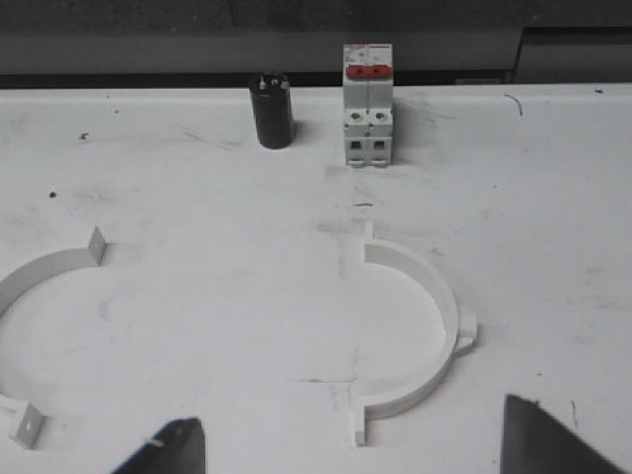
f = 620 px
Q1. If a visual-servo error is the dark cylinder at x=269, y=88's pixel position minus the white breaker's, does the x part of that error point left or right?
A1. Left

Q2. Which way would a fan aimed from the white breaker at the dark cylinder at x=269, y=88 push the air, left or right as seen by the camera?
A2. Left

